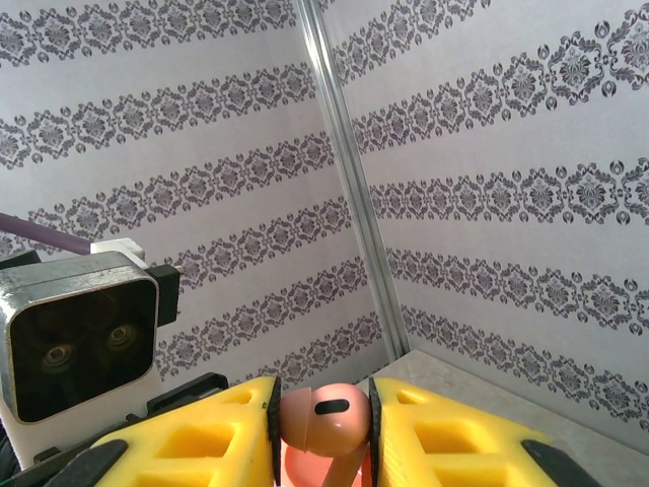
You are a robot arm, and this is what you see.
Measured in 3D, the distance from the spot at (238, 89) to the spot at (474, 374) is 26.6 in.
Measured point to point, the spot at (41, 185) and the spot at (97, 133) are 4.5 in apart.
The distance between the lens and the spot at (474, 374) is 29.0 in.
